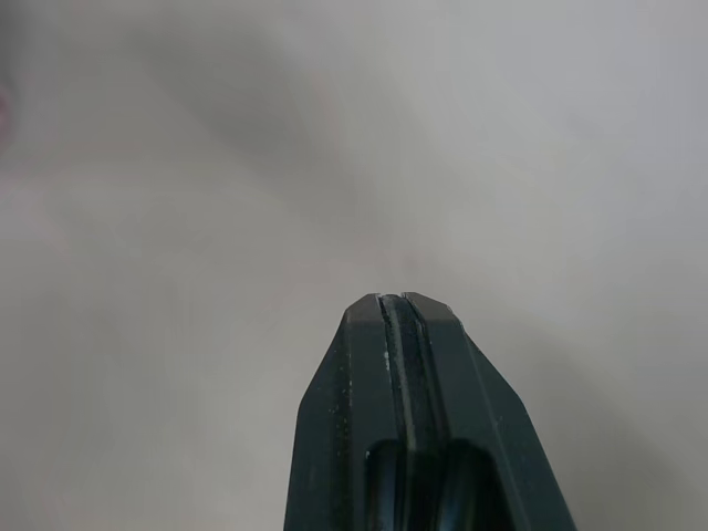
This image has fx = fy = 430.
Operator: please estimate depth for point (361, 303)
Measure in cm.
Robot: 8.3 cm
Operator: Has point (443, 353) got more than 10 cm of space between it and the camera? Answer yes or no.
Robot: no
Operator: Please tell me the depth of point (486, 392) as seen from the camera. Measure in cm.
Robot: 6.5 cm
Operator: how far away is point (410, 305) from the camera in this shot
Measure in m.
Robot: 0.080 m
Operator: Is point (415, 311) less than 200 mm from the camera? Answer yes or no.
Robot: yes
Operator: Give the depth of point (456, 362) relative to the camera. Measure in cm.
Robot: 6.7 cm
